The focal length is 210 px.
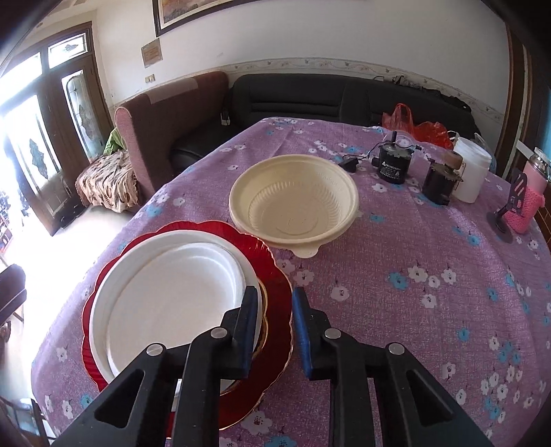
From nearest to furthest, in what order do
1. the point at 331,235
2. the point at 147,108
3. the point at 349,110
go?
1. the point at 331,235
2. the point at 147,108
3. the point at 349,110

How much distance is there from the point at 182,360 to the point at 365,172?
37.7 cm

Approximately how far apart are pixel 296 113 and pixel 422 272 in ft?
4.394

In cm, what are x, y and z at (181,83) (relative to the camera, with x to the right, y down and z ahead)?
(-60.5, -102.6, 103.3)

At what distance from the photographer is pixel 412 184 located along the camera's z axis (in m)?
0.314

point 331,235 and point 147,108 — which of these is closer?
point 331,235

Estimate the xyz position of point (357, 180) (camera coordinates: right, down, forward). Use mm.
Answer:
(143, -95, 325)

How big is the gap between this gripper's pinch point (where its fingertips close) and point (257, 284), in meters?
0.015

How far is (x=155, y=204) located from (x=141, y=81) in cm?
256.0

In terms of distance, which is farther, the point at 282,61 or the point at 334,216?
the point at 282,61

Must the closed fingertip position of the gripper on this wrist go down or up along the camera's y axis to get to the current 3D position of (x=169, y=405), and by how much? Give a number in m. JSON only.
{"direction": "down", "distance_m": 0.025}

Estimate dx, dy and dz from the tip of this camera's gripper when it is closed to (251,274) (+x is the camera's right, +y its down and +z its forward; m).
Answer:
(-0.015, -0.011, 0.014)

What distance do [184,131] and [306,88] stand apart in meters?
0.867

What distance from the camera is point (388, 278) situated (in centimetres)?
19.9

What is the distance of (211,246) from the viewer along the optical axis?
6.44 inches

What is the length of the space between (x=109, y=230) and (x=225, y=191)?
5.793 feet

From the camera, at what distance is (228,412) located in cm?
9.7

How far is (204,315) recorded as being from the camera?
14.3cm

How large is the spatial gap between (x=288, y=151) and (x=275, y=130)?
0.138 meters

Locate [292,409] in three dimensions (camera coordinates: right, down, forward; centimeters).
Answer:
(1.6, 13.5, 12.5)

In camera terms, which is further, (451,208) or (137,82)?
(137,82)

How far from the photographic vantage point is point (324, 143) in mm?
433

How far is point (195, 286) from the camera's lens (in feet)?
0.516

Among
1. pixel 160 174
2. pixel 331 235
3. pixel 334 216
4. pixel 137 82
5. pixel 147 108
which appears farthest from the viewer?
pixel 137 82

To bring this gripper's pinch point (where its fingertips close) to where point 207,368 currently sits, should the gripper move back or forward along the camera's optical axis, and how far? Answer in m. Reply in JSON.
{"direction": "back", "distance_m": 0.071}

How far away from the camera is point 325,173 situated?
0.840ft

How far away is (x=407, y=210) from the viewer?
267 millimetres
